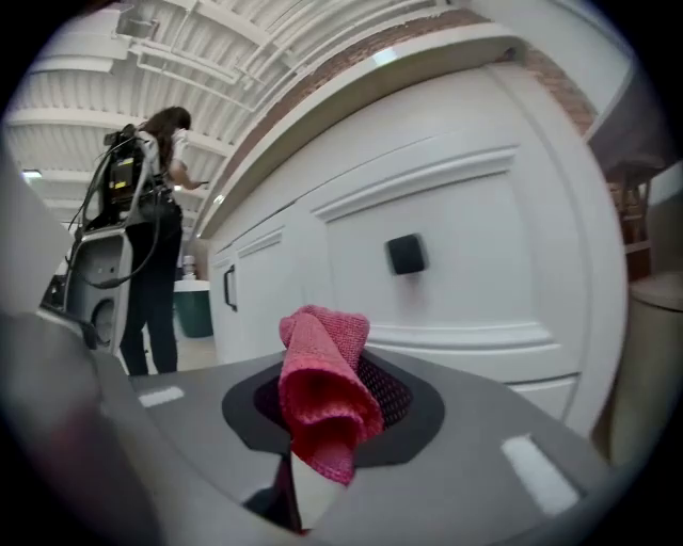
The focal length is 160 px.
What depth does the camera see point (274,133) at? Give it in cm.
20.6 cm.

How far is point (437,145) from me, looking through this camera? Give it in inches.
4.4 in.

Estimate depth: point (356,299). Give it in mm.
171 mm.

